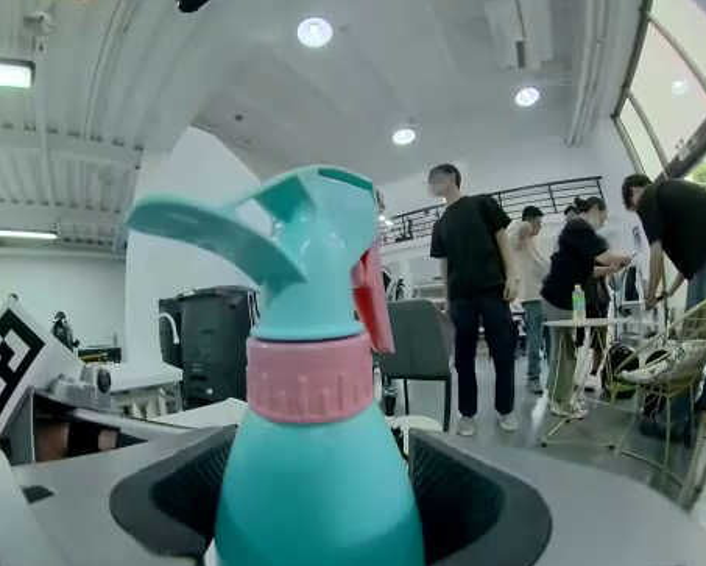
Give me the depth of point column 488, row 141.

That's 518.1 cm.

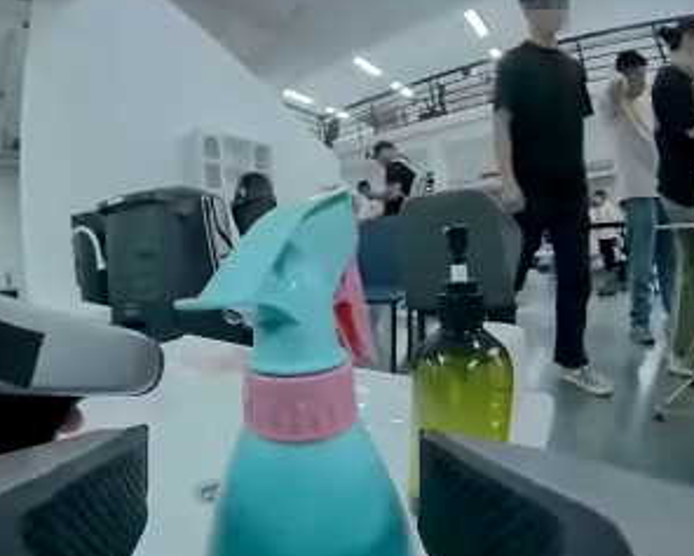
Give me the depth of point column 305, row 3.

That's 535.0 cm.

